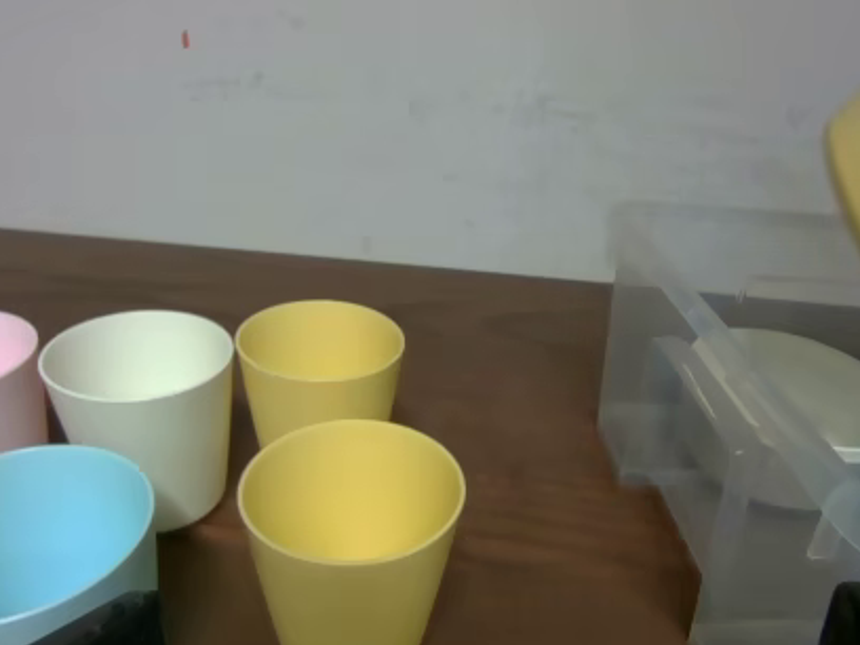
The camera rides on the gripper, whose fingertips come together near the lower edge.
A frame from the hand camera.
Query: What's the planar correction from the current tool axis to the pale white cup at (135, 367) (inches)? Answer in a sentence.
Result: The sideways and vertical offset from the gripper's axis to the pale white cup at (135, 367) is 6.5 inches to the left and 2.6 inches down.
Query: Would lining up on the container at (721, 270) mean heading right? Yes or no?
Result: yes
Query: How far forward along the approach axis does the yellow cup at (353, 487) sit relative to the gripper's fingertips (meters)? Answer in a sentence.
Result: The gripper's remaining advance to be level with the yellow cup at (353, 487) is 0.155 meters.
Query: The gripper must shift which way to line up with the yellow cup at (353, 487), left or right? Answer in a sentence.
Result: With respect to the fingers, the yellow cup at (353, 487) is located on the left.
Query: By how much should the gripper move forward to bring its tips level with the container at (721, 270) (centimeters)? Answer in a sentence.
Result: The axial distance from the jaws to the container at (721, 270) is 31.2 centimeters.
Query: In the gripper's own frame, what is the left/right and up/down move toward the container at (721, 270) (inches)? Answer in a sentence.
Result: The sideways and vertical offset from the gripper's axis to the container at (721, 270) is 5.5 inches to the right and 1.7 inches down.
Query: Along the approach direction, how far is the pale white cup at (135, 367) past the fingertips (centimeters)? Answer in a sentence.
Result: Only counting the approach direction, the pale white cup at (135, 367) is forward of the fingertip plane by 22.3 centimeters.
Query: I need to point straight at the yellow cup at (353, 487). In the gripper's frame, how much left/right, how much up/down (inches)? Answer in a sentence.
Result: The alignment correction needed for the yellow cup at (353, 487) in gripper coordinates is 2.0 inches to the left and 3.4 inches down.
